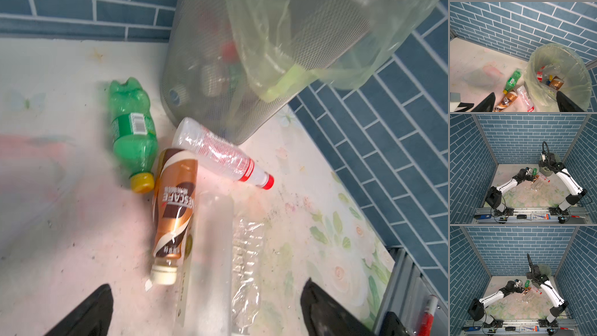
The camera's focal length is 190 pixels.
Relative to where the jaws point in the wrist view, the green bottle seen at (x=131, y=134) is 0.023 m up.
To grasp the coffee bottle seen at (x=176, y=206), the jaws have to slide left.
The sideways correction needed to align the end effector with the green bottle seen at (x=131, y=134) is 0.095 m left.
